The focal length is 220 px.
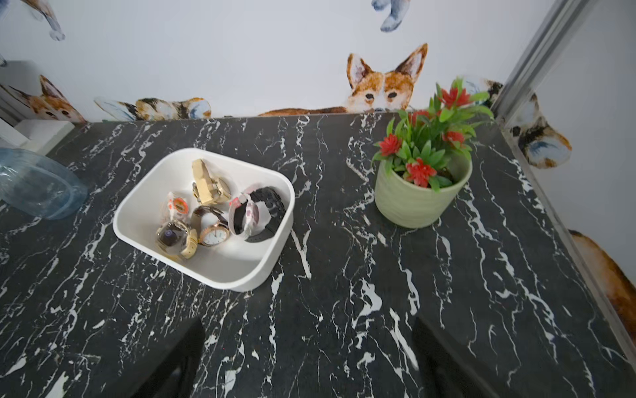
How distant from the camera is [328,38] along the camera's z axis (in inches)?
16.50

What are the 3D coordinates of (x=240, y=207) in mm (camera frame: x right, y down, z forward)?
(-104, 9, 335)

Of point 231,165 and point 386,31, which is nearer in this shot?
point 231,165

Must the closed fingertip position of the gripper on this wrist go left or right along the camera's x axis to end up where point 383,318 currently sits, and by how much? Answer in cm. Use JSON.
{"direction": "right", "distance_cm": 9.0}

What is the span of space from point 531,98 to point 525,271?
0.314 m

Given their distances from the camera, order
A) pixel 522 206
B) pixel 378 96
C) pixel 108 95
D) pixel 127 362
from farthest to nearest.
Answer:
pixel 108 95 → pixel 378 96 → pixel 522 206 → pixel 127 362

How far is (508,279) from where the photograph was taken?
283 millimetres

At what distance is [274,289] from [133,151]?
0.448m

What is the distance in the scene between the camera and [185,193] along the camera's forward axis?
1.336 ft

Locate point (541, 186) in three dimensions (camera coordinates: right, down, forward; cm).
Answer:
(40.6, -2.3, 39.1)

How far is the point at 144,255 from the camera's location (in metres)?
0.357

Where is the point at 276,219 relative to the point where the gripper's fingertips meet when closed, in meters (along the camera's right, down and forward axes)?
(-0.049, -0.026, 0.222)

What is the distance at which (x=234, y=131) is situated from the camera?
497 millimetres

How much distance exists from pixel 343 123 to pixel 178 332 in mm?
451

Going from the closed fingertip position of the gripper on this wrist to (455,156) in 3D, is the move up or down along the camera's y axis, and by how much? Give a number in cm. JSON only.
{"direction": "up", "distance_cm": 10.3}

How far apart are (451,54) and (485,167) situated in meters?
0.207

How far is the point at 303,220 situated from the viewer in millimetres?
359

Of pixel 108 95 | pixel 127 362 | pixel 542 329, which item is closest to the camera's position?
pixel 542 329

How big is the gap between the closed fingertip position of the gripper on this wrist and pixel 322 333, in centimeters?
20.5

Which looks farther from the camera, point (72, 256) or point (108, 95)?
point (108, 95)

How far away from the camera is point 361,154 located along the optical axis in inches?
16.55

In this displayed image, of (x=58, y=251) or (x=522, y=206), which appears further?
(x=58, y=251)

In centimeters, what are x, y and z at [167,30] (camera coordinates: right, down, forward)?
(-28.5, -31.7, 44.4)

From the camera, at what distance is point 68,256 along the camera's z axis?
369 millimetres

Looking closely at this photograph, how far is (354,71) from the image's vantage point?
17.93 inches

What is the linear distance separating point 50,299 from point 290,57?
55.0 cm

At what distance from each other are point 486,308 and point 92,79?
0.894 m
